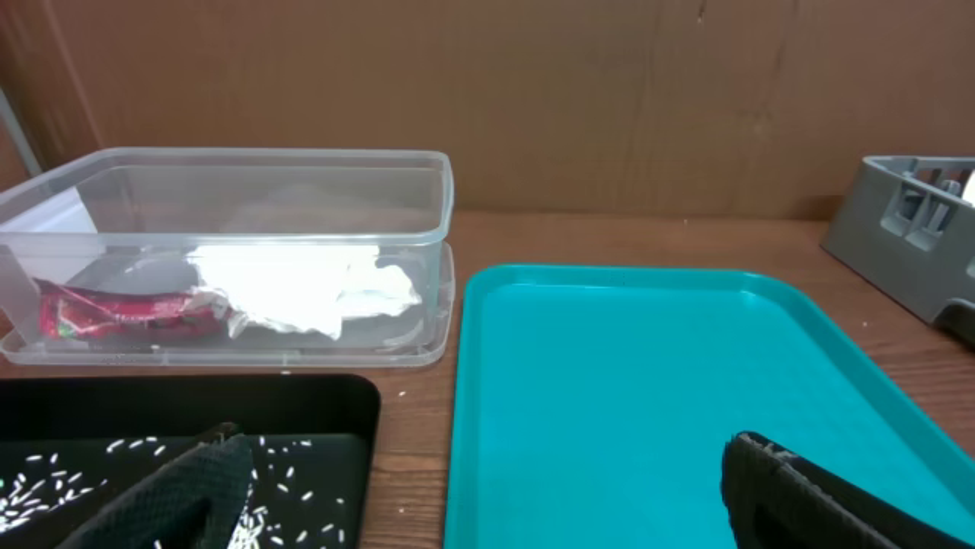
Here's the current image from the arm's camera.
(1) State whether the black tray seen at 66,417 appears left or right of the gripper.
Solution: left
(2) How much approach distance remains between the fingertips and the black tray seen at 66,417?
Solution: about 14.9 cm
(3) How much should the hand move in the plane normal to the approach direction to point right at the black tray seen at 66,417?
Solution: left 24.7 cm, down 12.7 cm
